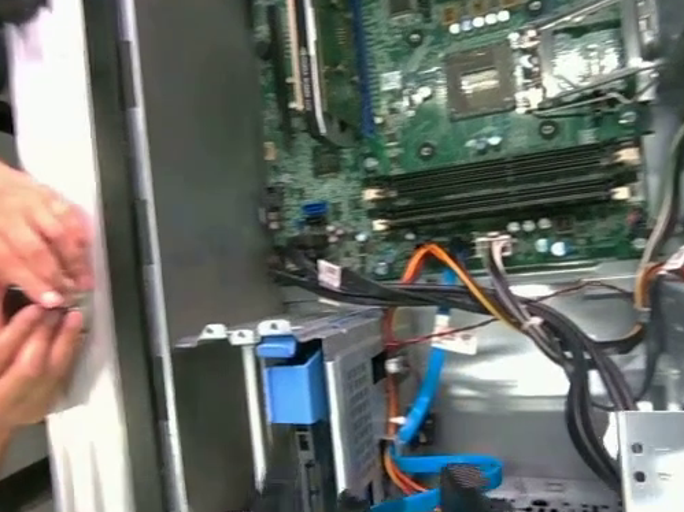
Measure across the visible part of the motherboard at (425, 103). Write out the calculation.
True size ≈ 24.8 cm
Opposite edges: (265, 114), (642, 90)
Size in the image = sqrt((642 - 265)^2 + (114 - 90)^2) = 378 px
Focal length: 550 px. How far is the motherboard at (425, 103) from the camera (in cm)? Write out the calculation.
Distance from the camera = focal length * true size / size in the image = 550 * 24.8 / 378 = 36.1 cm
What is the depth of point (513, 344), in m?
0.360
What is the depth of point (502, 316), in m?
0.292
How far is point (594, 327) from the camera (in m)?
0.338
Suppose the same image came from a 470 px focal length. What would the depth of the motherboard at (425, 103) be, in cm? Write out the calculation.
Distance from the camera = focal length * true size / size in the image = 470 * 24.8 / 378 = 30.8 cm
